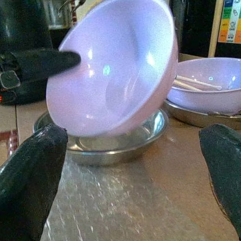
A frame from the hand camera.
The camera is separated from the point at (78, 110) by 9 inches.
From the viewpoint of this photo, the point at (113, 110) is 9 inches away.
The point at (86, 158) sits 8 inches from the camera.
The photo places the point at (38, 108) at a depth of 15 inches.
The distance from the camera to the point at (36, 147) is 3 inches.
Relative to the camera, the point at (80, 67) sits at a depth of 10 inches.
